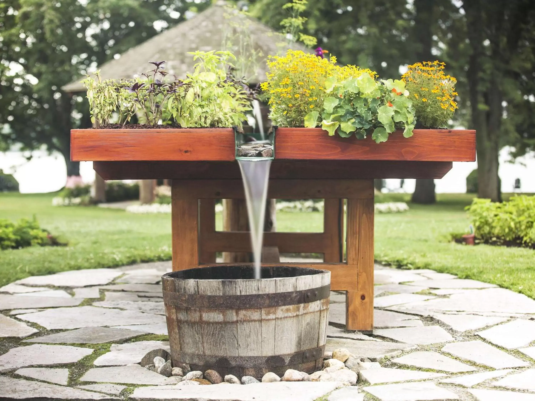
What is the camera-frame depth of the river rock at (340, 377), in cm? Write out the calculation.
Edge pixels: (320, 375), (357, 379)
Actual size across the line of sight ≈ 17.8 cm
Size in the image = √((357 - 320)² + (379 - 375)²) = 37 px
Focal length ≈ 600 px
Distance from the camera = focal length × actual size / size in the image = 600 × 17.8 / 37 = 288.6 cm
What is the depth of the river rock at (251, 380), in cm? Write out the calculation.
Edge pixels: (241, 383), (259, 380)
Actual size across the line of sight ≈ 8.6 cm
Size in the image = √((259 - 241)² + (383 - 380)²) = 18 px
Distance from the camera = focal length × actual size / size in the image = 600 × 8.6 / 18 = 286.7 cm
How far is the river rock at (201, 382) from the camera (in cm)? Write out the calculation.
Edge pixels: (191, 379), (211, 384)
Actual size across the line of sight ≈ 10.1 cm
Size in the image = √((211 - 191)² + (384 - 379)²) = 21 px
Distance from the camera = focal length × actual size / size in the image = 600 × 10.1 / 21 = 288.6 cm
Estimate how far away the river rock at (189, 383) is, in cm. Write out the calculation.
Edge pixels: (177, 383), (199, 382)
Actual size across the line of sight ≈ 10.3 cm
Size in the image = √((199 - 177)² + (383 - 382)²) = 22 px
Distance from the camera = focal length × actual size / size in the image = 600 × 10.3 / 22 = 280.9 cm
